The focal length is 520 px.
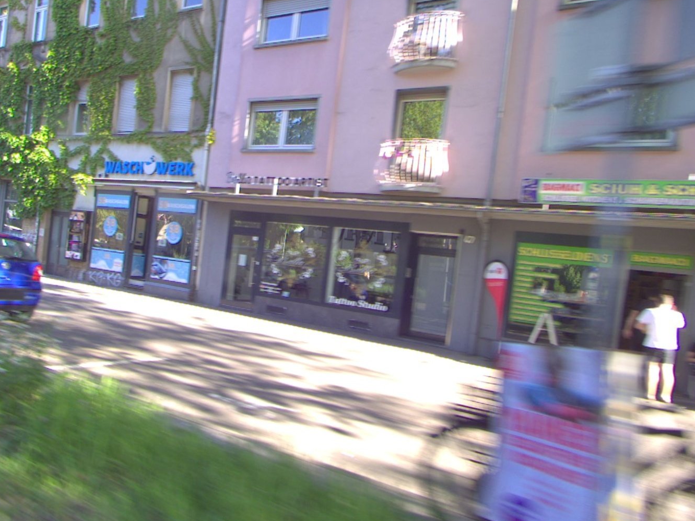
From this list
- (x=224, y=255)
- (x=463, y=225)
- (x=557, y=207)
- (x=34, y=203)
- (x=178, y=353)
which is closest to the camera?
(x=178, y=353)

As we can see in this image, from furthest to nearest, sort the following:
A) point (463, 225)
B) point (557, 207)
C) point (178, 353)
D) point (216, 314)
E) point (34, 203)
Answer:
point (34, 203) → point (216, 314) → point (463, 225) → point (557, 207) → point (178, 353)

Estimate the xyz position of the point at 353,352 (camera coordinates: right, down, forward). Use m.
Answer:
(0.10, 1.74, 10.09)

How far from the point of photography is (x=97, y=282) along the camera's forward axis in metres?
16.8

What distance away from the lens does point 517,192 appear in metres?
11.4

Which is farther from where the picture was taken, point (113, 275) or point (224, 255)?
point (113, 275)

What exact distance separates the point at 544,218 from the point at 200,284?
9.35 meters

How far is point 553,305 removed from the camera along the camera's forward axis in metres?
11.2

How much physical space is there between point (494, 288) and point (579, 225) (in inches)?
80.7

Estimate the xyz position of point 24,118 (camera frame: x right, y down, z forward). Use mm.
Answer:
(-12815, -5435, 19457)

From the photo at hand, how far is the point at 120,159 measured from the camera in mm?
16777

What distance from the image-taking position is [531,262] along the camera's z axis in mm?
11423

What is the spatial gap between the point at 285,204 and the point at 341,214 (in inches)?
58.1

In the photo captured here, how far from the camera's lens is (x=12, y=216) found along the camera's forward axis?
20.2m

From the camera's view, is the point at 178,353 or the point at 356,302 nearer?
the point at 178,353

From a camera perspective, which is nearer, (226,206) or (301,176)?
(301,176)

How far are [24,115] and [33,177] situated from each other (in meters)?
3.05

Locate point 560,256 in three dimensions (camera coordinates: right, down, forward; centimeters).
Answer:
(437, -8, 1121)

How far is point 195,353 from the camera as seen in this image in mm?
7990

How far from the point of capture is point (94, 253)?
17.1m

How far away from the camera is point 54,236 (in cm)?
1853

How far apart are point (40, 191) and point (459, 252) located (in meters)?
15.4

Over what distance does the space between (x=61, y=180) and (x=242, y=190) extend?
8.03 meters
